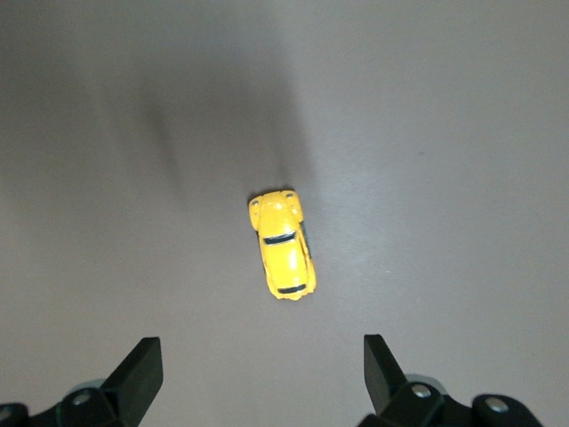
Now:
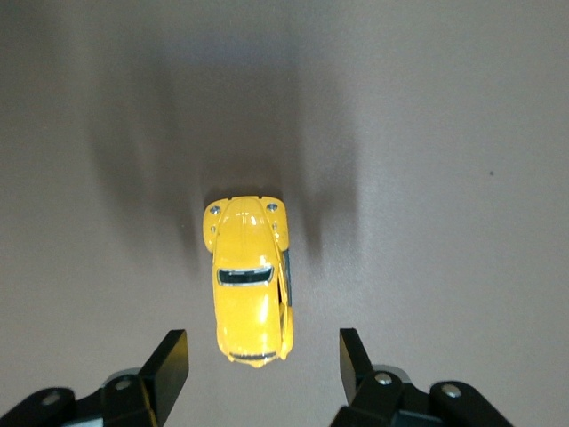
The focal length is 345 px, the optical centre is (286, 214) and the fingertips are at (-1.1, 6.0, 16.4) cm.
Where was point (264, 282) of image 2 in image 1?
[291, 240]
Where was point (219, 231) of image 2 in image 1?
[260, 215]
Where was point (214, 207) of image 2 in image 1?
[254, 201]
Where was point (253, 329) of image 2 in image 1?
[289, 271]
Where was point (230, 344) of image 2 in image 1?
[276, 284]
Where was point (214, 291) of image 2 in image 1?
[262, 250]
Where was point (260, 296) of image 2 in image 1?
[290, 249]
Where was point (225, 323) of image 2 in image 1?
[271, 270]
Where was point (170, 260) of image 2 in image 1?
[228, 246]
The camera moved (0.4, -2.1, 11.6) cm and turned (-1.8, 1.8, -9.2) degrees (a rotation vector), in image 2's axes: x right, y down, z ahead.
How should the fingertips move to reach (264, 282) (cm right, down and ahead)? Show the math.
Same point in image 1: (291, 240)
Lens distortion: small
With the camera's turn undone = (291, 240) rotated by (1.8, -1.8, 9.2) degrees = (277, 229)
Parallax in y = 229 - 282 = -53 px
Pixels from centre = 229 - 214 = 15 px
Depth = (focal length * move down - pixels from centre * move ahead) / parallax = (345 * (-2.1) - 15 * 11.6) / (-53) = (-724.5 - 174) / (-53) = -898.5 / (-53) = 17.0 cm
Right of the camera = (x - centre x) * depth / focal length = (264 - 286) * 17.0 / 345 = -1.1 cm
Down from the camera = (y - centre y) * depth / focal length = (282 - 214) * 17.0 / 345 = 3.4 cm
From the fingertips = (right, down, depth) - fingertips = (-1.1, 3.4, 17.0) - (-1.1, 6.0, 16.4) = (0.0, -2.6, 0.6) cm
Would closing now pinch that exact spot? no
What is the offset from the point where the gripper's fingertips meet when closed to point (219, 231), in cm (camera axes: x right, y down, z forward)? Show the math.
Same point in image 1: (260, 215)
Lens distortion: small
With the camera's turn undone = (260, 215) rotated by (1.8, -1.8, 9.2) degrees = (250, 199)
Parallax in y = 199 - 231 = -32 px
Pixels from centre = 199 - 214 = -15 px
Depth = (focal length * move down - pixels from centre * move ahead) / parallax = (345 * (-2.1) - (-15) * 11.6) / (-32) = (-724.5 - (-174)) / (-32) = -550.5 / (-32) = 17.2 cm
Right of the camera = (x - centre x) * depth / focal length = (219 - 286) * 17.2 / 345 = -3.3 cm
Down from the camera = (y - centre y) * depth / focal length = (231 - 214) * 17.2 / 345 = 0.8 cm
From the fingertips = (right, down, depth) - fingertips = (-3.3, 0.8, 17.2) - (-1.1, 6.0, 16.4) = (-2.2, -5.2, 0.8) cm
Would closing now pinch that exact spot? no
